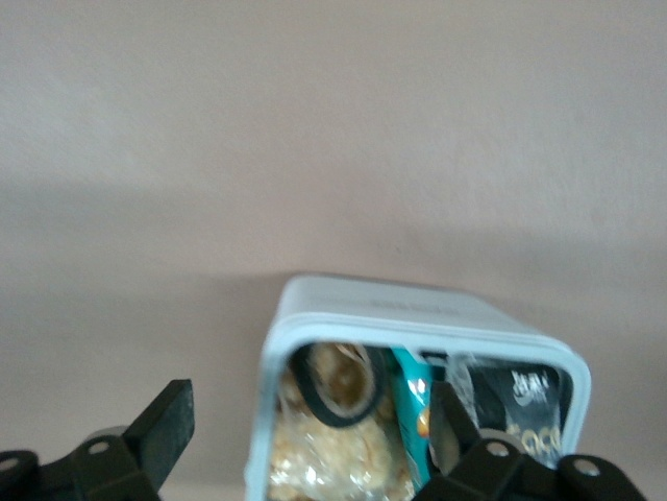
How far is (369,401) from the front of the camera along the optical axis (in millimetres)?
189

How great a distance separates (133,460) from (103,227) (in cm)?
20.9

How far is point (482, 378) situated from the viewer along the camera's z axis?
0.176 metres

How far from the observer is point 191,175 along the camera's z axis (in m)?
0.266

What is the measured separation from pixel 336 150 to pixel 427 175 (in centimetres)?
6.6

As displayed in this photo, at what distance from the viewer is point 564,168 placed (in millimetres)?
286

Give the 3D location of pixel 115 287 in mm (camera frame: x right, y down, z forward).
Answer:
(-151, 22, 274)

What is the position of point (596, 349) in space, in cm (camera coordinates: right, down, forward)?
(20.1, 7.3, 30.9)

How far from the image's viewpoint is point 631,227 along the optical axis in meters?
0.296

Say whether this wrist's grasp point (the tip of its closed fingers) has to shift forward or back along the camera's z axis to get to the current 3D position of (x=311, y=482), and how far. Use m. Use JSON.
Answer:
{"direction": "forward", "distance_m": 0.027}

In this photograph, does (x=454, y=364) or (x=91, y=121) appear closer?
(x=454, y=364)

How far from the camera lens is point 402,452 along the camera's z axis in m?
0.208

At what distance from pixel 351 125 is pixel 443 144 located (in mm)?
64

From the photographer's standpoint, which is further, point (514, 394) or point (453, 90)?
point (453, 90)

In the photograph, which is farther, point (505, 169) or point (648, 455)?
point (648, 455)

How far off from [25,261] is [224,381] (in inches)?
6.11

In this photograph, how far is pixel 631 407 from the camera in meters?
0.320

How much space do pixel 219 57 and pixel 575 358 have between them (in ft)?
0.856

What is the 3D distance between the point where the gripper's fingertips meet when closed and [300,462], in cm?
4.4

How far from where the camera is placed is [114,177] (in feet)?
0.861

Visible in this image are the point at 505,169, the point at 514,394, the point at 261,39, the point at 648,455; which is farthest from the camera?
the point at 648,455

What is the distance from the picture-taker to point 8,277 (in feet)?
0.877

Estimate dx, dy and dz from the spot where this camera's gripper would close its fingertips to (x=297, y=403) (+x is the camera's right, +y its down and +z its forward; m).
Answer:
(-0.008, 0.007, 0.024)

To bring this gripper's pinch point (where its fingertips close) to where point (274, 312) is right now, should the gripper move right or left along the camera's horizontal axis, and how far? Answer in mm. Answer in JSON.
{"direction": "left", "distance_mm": 33}

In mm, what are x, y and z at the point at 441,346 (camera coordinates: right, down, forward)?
(45, 39, 175)

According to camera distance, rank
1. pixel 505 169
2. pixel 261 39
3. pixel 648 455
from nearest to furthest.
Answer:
pixel 261 39
pixel 505 169
pixel 648 455

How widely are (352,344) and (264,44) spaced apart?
0.197 metres
